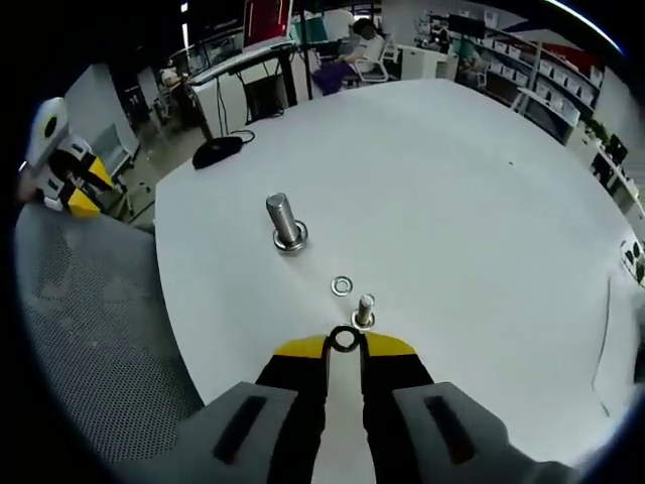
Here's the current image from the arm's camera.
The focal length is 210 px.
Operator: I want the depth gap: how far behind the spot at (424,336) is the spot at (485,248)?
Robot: 4.2 centimetres
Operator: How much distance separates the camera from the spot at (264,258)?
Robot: 21.8 centimetres
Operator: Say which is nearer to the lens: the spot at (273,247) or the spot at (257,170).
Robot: the spot at (273,247)
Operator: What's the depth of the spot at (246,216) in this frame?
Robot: 25.6 centimetres
